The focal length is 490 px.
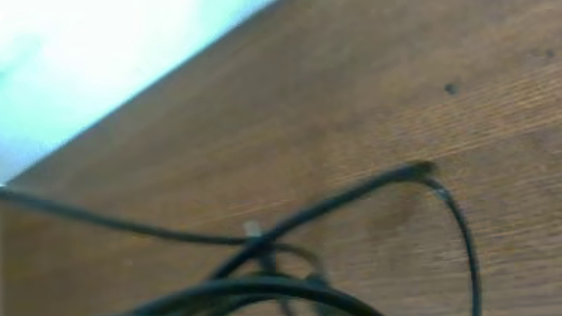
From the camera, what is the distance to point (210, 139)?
40.6 cm

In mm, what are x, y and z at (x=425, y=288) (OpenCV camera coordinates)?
(81, 73, 269)

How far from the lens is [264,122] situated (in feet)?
1.20

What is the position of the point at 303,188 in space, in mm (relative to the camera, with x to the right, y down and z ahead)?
(15, 21, 334)

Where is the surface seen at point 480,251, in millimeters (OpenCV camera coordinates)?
(104, 48, 250)

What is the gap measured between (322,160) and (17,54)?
0.27 m

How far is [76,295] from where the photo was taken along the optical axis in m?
0.55

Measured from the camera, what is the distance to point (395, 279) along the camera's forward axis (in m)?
0.28

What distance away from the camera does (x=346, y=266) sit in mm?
305

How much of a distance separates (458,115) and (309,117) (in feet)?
0.34

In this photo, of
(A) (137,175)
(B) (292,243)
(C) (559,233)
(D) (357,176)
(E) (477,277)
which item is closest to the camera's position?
(C) (559,233)

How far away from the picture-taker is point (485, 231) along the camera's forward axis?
250mm

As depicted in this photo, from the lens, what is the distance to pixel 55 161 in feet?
2.02

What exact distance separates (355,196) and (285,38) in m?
0.13

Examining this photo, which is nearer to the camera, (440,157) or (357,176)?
(440,157)

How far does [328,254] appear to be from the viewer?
0.32 meters

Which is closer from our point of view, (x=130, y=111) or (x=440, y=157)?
(x=440, y=157)

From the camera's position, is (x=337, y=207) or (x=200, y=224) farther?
(x=200, y=224)

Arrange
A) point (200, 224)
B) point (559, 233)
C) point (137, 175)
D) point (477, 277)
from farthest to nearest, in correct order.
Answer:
point (137, 175), point (200, 224), point (477, 277), point (559, 233)

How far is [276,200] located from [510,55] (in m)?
0.18

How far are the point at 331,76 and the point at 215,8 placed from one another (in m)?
0.11

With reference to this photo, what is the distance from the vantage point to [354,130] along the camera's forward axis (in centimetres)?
31.1
